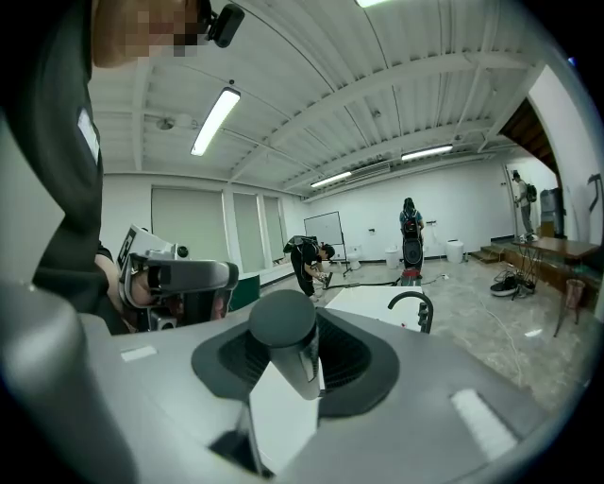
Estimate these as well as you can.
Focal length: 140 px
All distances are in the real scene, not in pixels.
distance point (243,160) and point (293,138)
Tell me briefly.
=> Point (243,160) and point (293,138) are 1.12m apart.
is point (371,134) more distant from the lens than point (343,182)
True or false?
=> false
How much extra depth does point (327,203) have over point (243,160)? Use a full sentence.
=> How much farther point (327,203) is than point (243,160) from the camera: 2.57m.
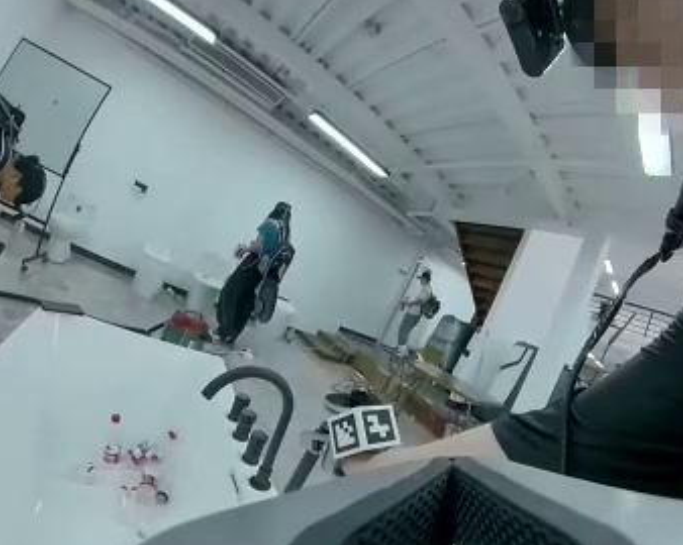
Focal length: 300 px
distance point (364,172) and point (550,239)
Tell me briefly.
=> Point (364,172) and point (550,239) are 3.12m apart.
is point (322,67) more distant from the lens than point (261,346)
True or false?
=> false
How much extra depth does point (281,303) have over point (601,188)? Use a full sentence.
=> How much farther point (281,303) is than point (601,188) from the camera: 2.51m.
